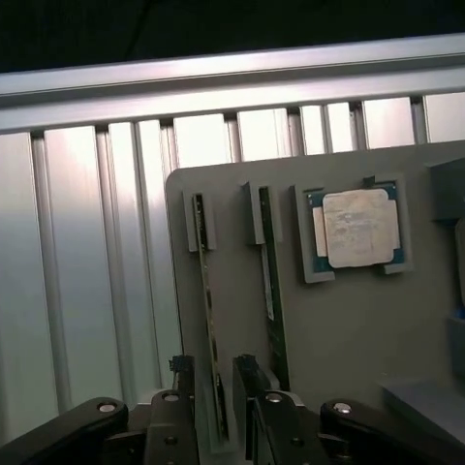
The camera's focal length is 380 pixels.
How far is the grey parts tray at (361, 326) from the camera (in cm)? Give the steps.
Physical span ≈ 17.0 cm
Edge pixels: (179, 308), (456, 279)
Apparent span = sqrt((456 - 179)^2 + (308 - 279)^2) = 279 px
Depth = focal length * physical span / apparent span = 380 * 17.0 / 279 = 23.2 cm
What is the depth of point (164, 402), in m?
0.105
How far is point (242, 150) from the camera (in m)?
0.236
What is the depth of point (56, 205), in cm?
23.4
